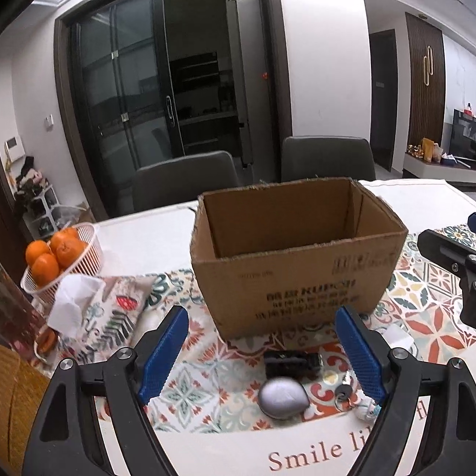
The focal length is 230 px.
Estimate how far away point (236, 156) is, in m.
3.07
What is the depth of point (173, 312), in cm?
10.3
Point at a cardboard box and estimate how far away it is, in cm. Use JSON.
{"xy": [279, 255], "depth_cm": 19.8}
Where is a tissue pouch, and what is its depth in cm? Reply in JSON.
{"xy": [112, 313], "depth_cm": 26.9}
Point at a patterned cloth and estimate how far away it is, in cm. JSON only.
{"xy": [212, 385], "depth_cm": 23.9}
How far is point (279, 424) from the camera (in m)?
0.20
